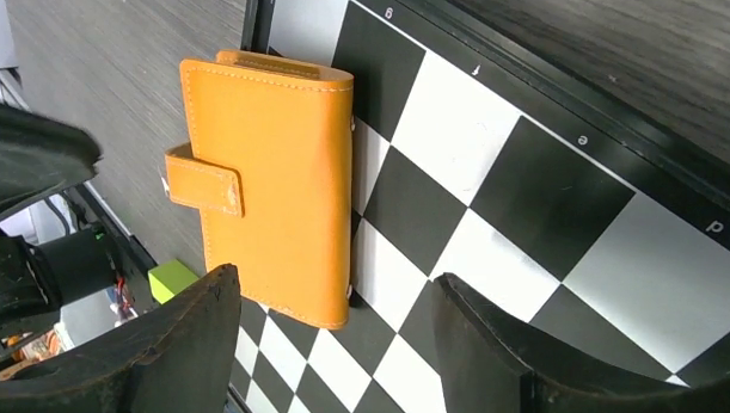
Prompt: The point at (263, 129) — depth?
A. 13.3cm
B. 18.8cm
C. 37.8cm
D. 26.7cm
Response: B. 18.8cm

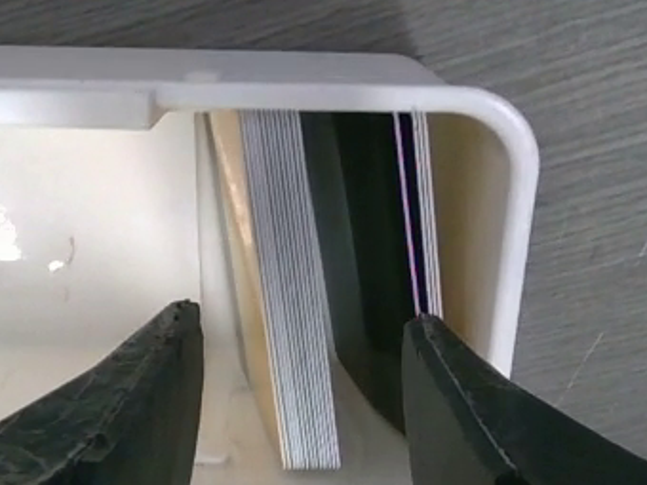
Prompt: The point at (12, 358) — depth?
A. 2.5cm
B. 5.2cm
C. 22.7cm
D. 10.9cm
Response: C. 22.7cm

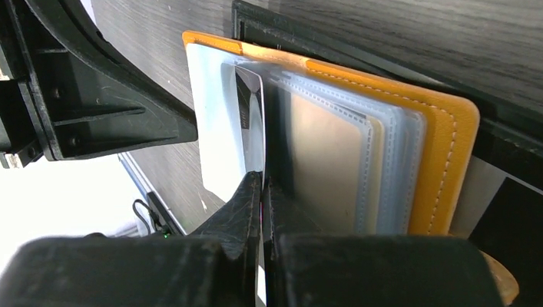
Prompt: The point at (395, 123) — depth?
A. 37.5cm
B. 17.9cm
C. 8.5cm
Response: C. 8.5cm

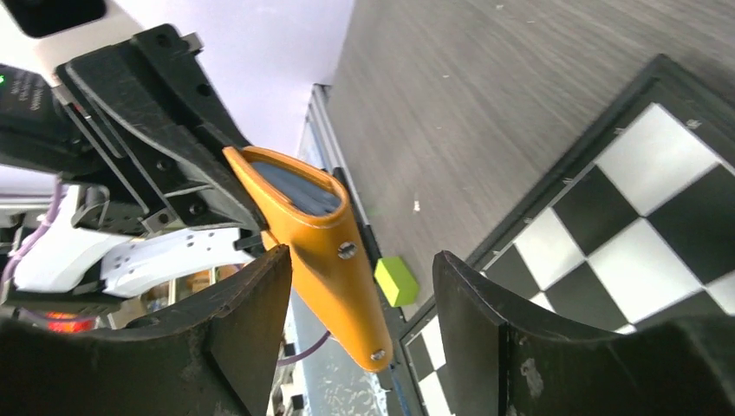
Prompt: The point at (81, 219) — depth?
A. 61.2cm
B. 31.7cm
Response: B. 31.7cm

